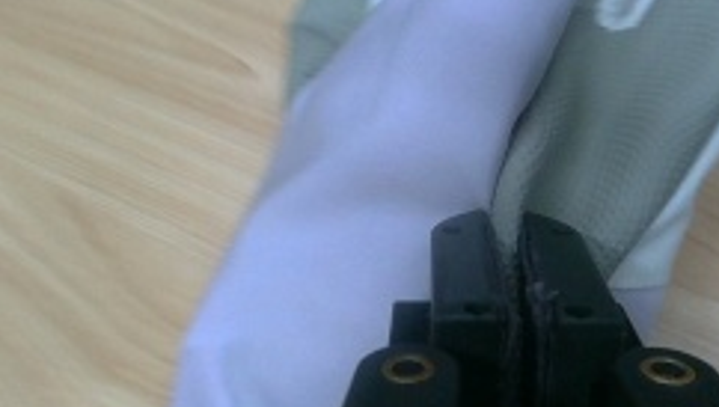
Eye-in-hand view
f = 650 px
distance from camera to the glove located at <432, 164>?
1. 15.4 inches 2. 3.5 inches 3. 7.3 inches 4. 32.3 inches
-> 2
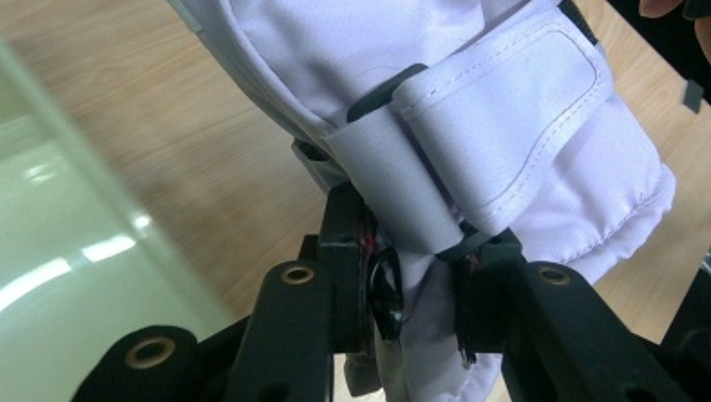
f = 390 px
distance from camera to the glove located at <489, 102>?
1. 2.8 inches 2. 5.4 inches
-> 1
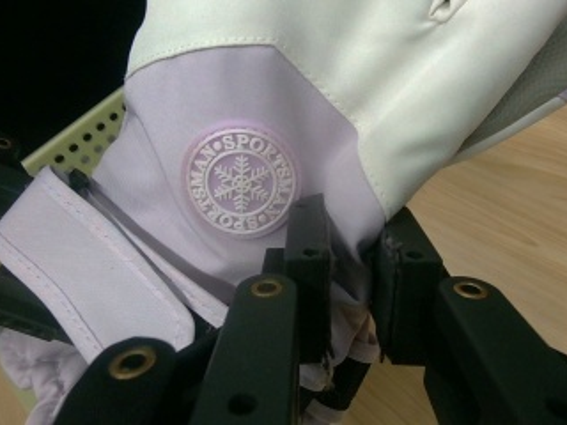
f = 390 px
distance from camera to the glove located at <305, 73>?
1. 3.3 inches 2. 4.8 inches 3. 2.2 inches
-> 1
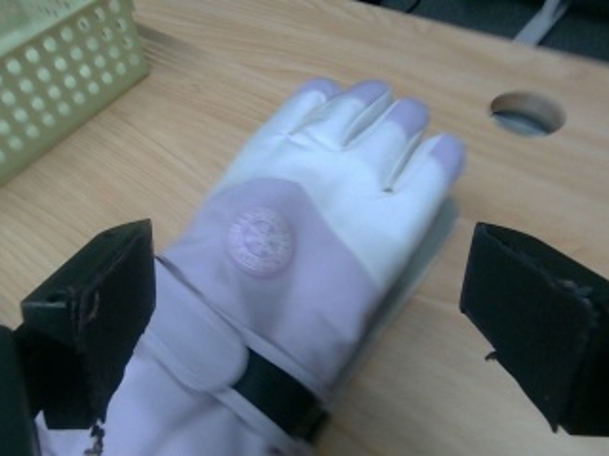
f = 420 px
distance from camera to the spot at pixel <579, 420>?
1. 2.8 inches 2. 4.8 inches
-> 1
